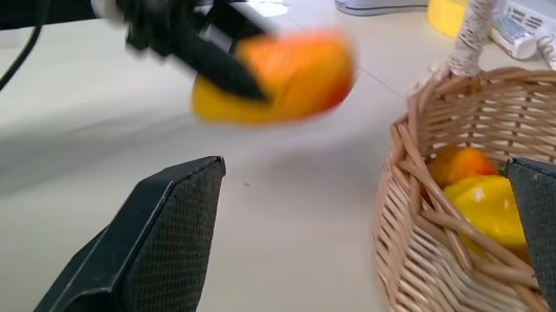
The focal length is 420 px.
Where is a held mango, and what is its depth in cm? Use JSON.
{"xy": [279, 78], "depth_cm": 23.1}
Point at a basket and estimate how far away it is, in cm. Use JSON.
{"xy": [499, 251], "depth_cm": 15.6}
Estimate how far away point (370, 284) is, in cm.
25.2
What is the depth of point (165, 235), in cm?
6.8
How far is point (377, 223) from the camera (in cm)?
24.7
